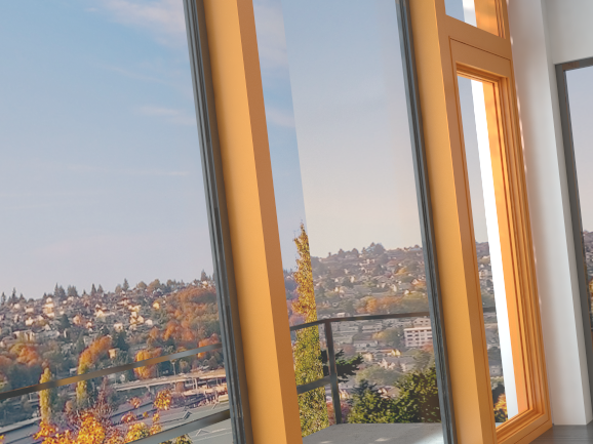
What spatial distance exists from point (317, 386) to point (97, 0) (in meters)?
1.95

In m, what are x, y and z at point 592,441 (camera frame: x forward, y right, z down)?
(5.71, 1.92, 1.42)

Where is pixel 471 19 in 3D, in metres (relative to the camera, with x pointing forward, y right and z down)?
(6.10, 1.18, -1.36)

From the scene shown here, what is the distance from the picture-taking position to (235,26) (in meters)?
3.72

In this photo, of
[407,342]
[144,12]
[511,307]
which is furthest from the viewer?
[511,307]

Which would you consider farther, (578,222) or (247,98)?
(578,222)

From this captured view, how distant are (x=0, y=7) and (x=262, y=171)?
1171 mm

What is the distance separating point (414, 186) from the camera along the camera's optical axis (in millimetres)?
5314

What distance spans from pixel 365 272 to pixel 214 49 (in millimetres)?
1507

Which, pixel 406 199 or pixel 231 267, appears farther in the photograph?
pixel 406 199

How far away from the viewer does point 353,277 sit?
4.61 metres

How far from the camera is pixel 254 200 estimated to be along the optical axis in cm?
370

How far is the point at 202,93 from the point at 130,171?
546 millimetres

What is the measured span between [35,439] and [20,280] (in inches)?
19.6

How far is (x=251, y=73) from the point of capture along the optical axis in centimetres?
375

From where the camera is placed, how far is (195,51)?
3.76 metres

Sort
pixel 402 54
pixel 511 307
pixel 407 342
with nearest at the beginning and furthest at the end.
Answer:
pixel 407 342 < pixel 402 54 < pixel 511 307

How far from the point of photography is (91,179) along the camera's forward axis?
323 centimetres

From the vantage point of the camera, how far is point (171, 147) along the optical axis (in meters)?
3.59

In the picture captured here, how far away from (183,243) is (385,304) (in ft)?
5.29

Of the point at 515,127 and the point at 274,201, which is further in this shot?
the point at 515,127

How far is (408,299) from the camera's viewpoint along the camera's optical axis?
509cm

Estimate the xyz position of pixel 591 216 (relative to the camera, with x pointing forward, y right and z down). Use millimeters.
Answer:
(6359, 2108, -40)
